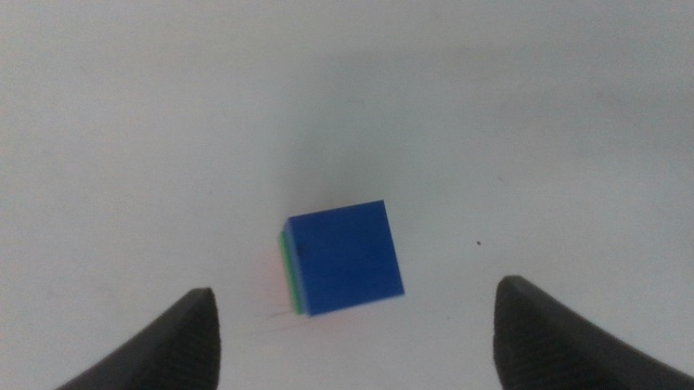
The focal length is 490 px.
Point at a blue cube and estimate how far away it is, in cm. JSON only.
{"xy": [338, 249], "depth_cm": 24.8}
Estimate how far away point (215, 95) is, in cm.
39.6
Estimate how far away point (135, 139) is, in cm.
38.0
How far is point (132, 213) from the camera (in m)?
0.37
